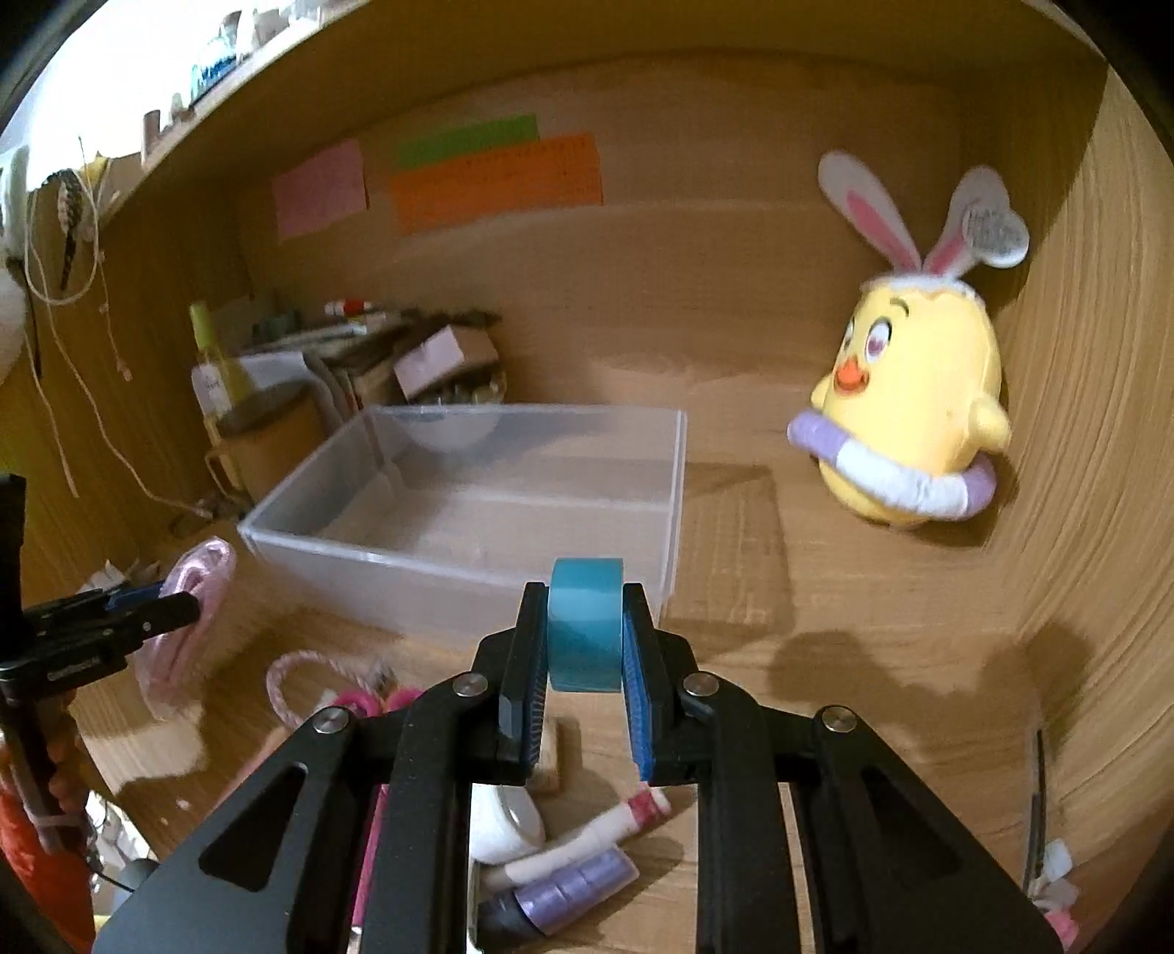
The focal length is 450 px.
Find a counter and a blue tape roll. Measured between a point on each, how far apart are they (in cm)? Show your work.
Counter: pixel (844, 661), depth ~ 20.3 cm
Blue tape roll: pixel (585, 632), depth ~ 10.7 cm
Gap in the image plane ~ 15.5 cm
Depth gap = 20.3 - 10.7 = 9.6 cm
Total distance = sqrt(gap in the image plane**2 + depth gap**2) = sqrt(15.5**2 + 9.6**2) = 18.2 cm
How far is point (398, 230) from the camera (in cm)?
37.3
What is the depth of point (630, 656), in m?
0.091
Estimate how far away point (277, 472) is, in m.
0.306
